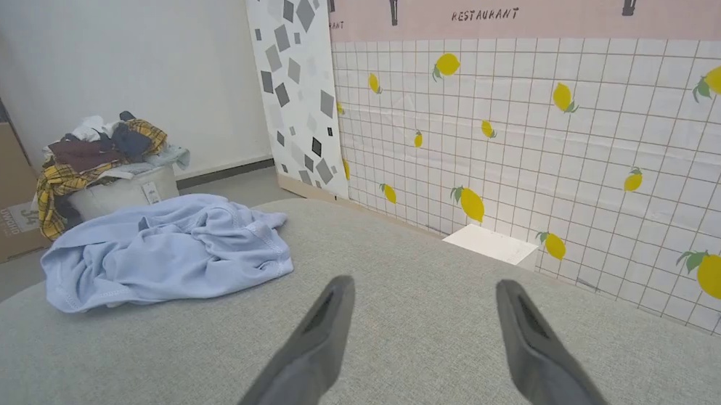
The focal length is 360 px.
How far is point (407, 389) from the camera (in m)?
0.27
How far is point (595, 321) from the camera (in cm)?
35.0
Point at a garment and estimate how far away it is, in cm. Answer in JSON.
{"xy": [190, 246], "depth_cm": 41.0}
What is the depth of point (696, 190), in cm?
68.4
